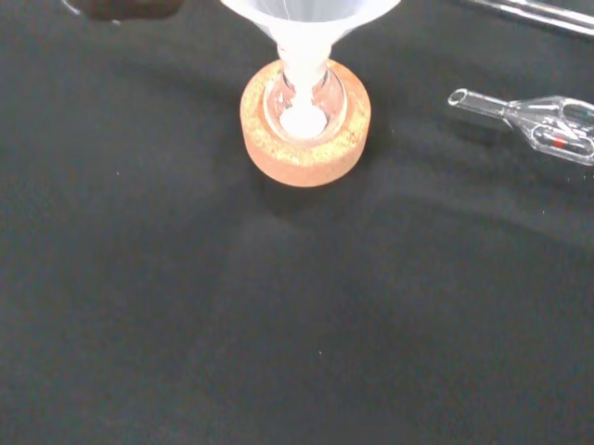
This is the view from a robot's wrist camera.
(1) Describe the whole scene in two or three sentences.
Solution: A dark, nearly black surface fills most of the view and is largely empty. Near the top, a translucent white funnel sits above a cork ring, with a clear glass piece to the right. A dark object and a shiny rod-like item are partly visible at the upper edges.
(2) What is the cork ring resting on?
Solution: The cork ring is resting on a dark surface.
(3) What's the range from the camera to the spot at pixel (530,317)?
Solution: 0.322m
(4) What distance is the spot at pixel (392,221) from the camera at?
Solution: 0.344m
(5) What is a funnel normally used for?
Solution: Pouring substances into narrow openings
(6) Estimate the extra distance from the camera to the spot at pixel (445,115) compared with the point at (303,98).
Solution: 0.051m
